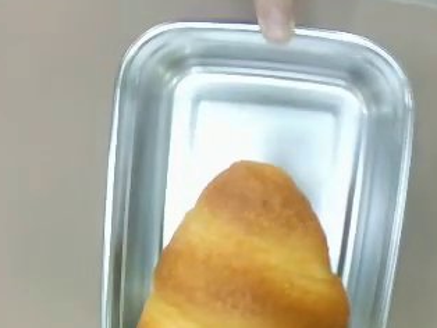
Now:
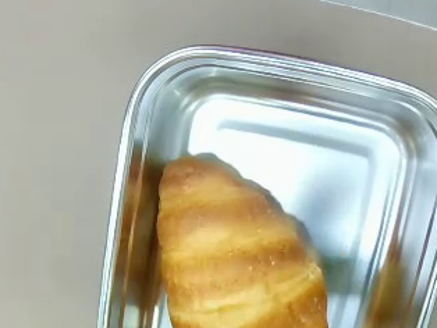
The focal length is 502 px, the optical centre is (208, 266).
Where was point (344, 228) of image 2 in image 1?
[319, 180]
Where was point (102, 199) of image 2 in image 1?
[99, 175]
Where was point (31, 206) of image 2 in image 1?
[34, 189]
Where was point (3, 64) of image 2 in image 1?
[1, 64]
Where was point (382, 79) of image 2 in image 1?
[333, 36]
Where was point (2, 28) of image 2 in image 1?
out of view
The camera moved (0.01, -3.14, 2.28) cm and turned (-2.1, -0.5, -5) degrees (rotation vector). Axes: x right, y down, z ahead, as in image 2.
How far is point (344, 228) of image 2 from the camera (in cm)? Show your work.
In image 1: (319, 180)
Lens distortion: small
Without the rotation = (319, 180) rotated by (2.1, 0.5, 5) degrees = (332, 171)
Shift in y = 171 − 228 = -57 px
Pixels from centre = 171 − 266 = -95 px
Depth = (focal length × move down − pixels from centre × move ahead) ÷ shift = (502 × (-3.14) − (-95) × 2.28) ÷ (-57) = (-1576.28 − (-216.6)) ÷ (-57) = -1359.68 ÷ (-57) = 23.9 cm
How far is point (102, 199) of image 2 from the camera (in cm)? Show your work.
In image 1: (99, 175)
Lens distortion: small
Without the rotation = (99, 175) rotated by (2.1, 0.5, 5) degrees = (112, 147)
Shift in y = 147 − 199 = -52 px
Pixels from centre = 147 − 266 = -119 px
Depth = (focal length × move down − pixels from centre × move ahead) ÷ shift = (502 × (-3.14) − (-119) × 2.28) ÷ (-52) = (-1576.28 − (-271.32)) ÷ (-52) = -1304.96 ÷ (-52) = 25.1 cm
